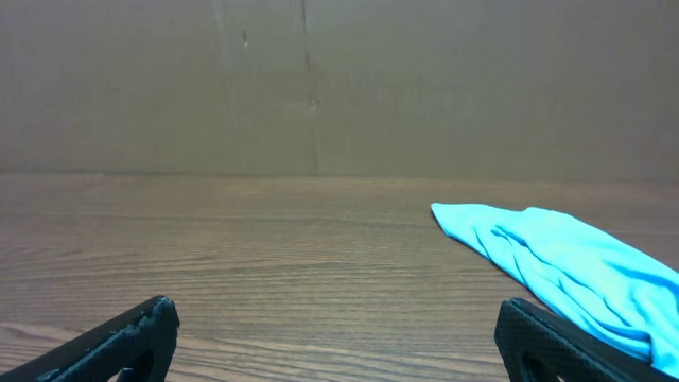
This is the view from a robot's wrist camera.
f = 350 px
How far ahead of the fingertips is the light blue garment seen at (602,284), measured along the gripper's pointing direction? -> 19.4 centimetres
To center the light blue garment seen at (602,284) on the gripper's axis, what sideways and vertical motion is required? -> 25.8 centimetres right, 15.1 centimetres down
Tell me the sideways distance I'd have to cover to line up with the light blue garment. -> 25.8 centimetres right
